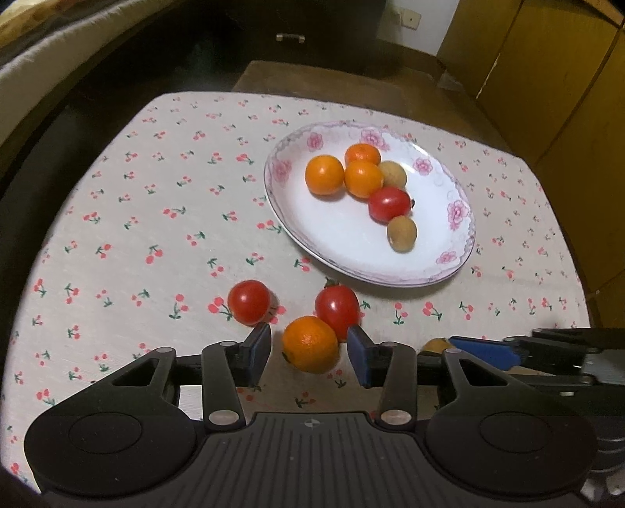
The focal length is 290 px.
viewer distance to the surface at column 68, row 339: 15.3 centimetres
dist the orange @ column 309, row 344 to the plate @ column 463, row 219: 18.1 centimetres
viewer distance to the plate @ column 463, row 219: 24.0 centimetres
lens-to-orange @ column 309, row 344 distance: 16.5 centimetres
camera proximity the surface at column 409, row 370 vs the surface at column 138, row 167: The surface at column 409, row 370
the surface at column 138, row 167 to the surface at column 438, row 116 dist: 108.3 centimetres
